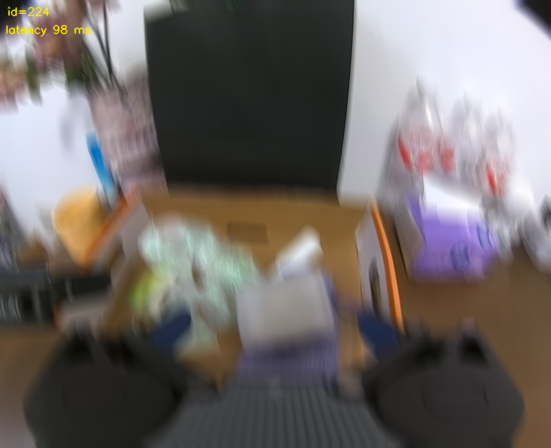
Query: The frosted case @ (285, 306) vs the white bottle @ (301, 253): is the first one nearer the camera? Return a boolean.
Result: true
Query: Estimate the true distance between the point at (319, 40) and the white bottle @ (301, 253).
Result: 24.2 cm
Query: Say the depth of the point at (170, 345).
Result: 10.4 cm
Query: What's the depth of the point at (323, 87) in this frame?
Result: 22.4 cm
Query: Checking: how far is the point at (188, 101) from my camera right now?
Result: 26.7 cm
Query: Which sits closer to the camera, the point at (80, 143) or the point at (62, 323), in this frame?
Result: the point at (62, 323)
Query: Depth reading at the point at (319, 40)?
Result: 18.8 cm
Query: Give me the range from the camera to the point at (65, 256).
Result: 34.8 cm
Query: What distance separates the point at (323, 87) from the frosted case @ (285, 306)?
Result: 22.1 cm
